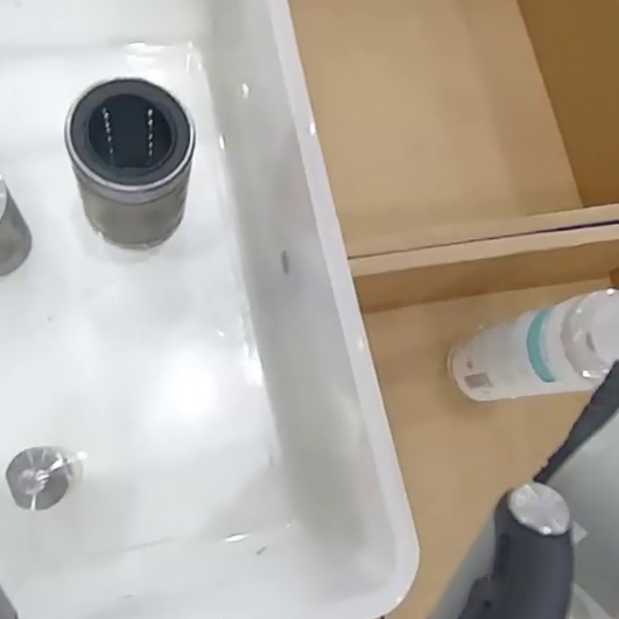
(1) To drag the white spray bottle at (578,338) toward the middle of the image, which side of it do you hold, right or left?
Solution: left
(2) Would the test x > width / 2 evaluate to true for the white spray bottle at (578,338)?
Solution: yes
